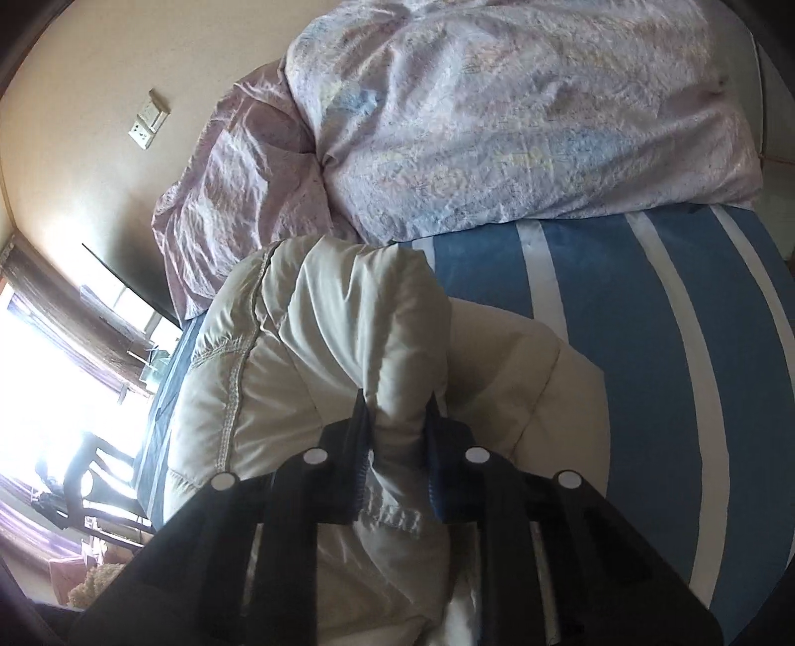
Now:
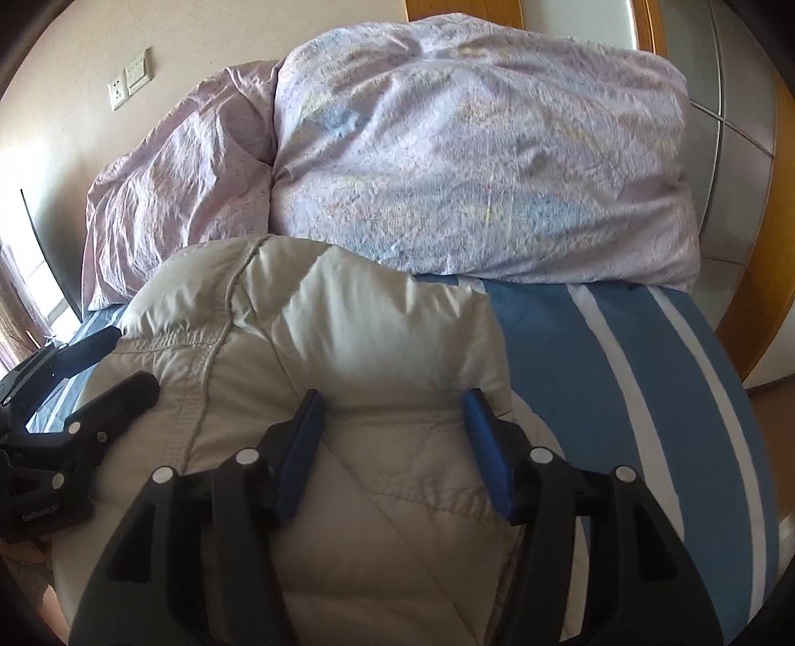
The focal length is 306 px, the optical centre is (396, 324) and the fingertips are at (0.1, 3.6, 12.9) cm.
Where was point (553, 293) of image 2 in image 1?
[613, 225]
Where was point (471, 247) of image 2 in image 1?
[519, 194]
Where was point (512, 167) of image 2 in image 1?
[536, 108]
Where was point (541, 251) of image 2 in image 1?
[589, 186]
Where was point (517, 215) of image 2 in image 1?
[556, 155]
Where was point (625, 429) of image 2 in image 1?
[683, 372]
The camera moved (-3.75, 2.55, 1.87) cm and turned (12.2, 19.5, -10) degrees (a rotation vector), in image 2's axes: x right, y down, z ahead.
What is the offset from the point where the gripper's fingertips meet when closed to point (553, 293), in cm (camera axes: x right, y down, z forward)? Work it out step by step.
Match in image 1: (613, 225)
Lens distortion: too large to triangulate
Estimated depth ≈ 30.7 cm
Right of the camera ≈ 17.5 cm
Down from the camera ≈ -3.4 cm
From the fingertips = (right, down, depth) - fingertips = (17.5, -3.4, 30.7) - (0.1, 3.6, 12.9) = (17.4, -7.0, 17.8) cm
Would closing now pinch that exact spot? no
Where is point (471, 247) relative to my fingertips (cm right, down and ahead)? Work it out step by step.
Match in image 1: (519, 194)
Lens distortion: too large to triangulate
Estimated depth ≈ 29.7 cm
Right of the camera ≈ 7.6 cm
Down from the camera ≈ -7.8 cm
From the fingertips = (right, down, depth) - fingertips = (7.6, -7.8, 29.7) - (0.1, 3.6, 12.9) = (7.5, -11.4, 16.8) cm
Would closing now pinch that exact spot? no
